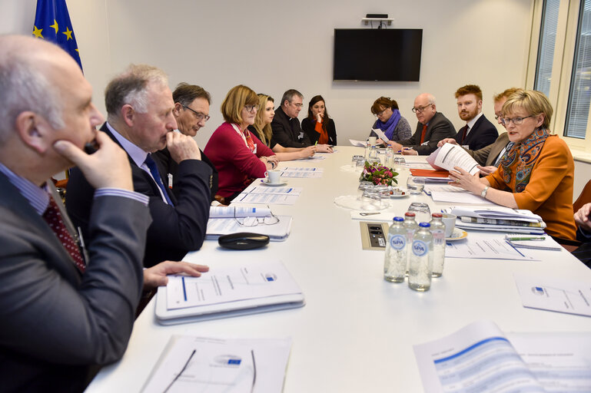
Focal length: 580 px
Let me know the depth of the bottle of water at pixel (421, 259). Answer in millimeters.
about 1451mm
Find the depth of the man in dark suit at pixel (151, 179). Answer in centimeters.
about 183.7cm
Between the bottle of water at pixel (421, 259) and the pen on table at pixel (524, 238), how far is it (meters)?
about 0.566m
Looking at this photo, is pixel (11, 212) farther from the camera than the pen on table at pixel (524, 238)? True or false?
false
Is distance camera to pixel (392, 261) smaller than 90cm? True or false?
false
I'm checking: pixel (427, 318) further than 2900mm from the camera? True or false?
false
